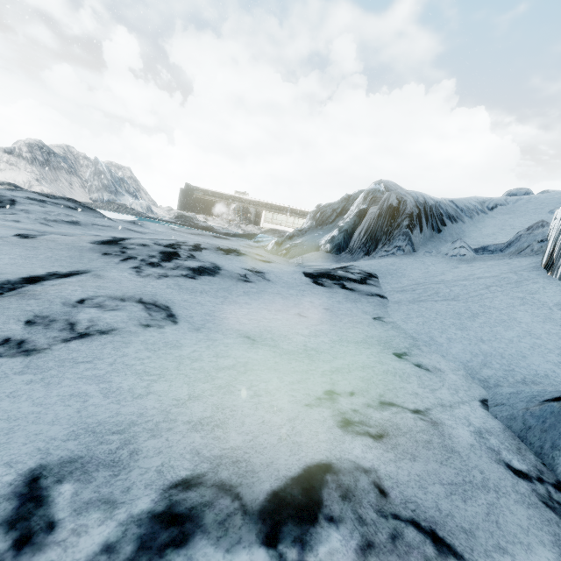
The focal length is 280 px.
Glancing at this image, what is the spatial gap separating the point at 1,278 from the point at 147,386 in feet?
7.69

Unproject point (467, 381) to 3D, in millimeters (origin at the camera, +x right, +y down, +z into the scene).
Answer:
(1590, 860, 2383)

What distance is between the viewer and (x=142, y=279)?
137 inches

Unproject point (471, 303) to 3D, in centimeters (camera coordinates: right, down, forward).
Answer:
(293, 36, 432)

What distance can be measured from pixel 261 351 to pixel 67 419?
4.34 feet

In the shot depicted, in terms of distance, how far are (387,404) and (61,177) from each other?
123 ft

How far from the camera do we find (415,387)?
2.14 m

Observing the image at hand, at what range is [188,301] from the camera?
3.14 meters

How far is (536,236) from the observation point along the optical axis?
21.1 feet

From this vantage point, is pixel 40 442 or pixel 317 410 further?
pixel 317 410

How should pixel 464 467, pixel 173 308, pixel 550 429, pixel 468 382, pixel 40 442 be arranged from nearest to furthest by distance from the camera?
pixel 40 442, pixel 464 467, pixel 550 429, pixel 468 382, pixel 173 308

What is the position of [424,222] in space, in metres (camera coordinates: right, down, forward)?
(4.62, -1.87, 8.99)

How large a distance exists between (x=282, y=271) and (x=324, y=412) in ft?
15.0

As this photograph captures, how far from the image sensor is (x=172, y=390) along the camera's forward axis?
1587 mm

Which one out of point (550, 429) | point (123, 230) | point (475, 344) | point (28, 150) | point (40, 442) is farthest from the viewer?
point (28, 150)

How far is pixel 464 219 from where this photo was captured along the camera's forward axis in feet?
33.5

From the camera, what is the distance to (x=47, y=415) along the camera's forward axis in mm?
1270

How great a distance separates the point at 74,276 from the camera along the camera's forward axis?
10.2ft

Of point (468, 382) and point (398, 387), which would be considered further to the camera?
point (468, 382)

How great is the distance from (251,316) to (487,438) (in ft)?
7.41

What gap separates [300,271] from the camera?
20.7 feet

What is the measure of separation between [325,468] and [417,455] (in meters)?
0.53

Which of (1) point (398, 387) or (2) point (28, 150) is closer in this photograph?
(1) point (398, 387)
